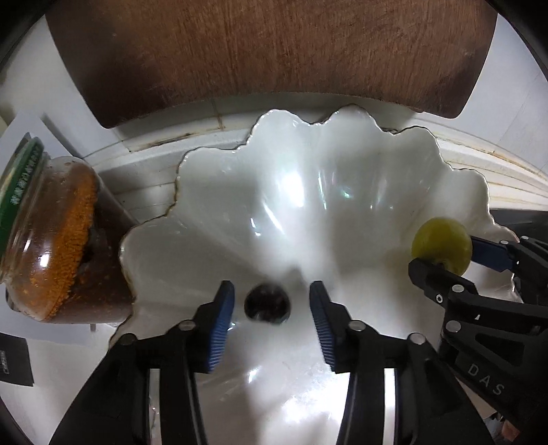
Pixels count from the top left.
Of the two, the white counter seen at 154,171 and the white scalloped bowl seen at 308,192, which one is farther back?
white counter

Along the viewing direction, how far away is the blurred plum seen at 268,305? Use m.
0.130

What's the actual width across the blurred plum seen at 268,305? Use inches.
1.2

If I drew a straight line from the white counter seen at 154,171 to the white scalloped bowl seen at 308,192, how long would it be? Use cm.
14.9

